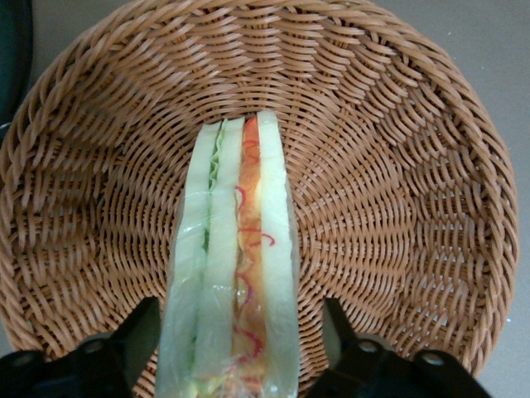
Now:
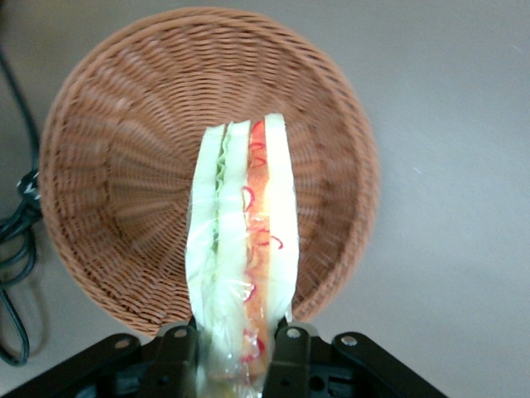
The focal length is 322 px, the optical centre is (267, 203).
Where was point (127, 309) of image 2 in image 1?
hidden
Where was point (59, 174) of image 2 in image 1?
[41, 144]
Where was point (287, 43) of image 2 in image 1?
[465, 110]
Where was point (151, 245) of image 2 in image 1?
[136, 284]
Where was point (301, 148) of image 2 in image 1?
[391, 240]
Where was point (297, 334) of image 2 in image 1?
on the gripper
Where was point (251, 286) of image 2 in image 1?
moved
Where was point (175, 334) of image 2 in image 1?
on the gripper
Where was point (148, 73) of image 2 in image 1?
[236, 54]
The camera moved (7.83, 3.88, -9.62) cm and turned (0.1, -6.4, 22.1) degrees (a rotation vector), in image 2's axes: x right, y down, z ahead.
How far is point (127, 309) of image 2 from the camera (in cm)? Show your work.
Match in image 1: hidden, so can't triangulate
Estimated depth ≈ 29.8 cm
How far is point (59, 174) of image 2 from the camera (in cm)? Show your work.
Match in image 1: (41, 144)
Lens distortion: small
Corrected for the turn = (41, 144) rotated by (-0.1, 6.4, -22.1) degrees = (85, 225)
Disparity in y = 225 − 174 = 51 px
Pixels from centre = 225 − 203 = 22 px
Depth = (focal length × move down − pixels from centre × move ahead) ÷ disparity = (322 × 3.88 − 22 × (-9.62)) ÷ 51 = (1249.36 − (-211.64)) ÷ 51 = 1461 ÷ 51 = 28.6 cm
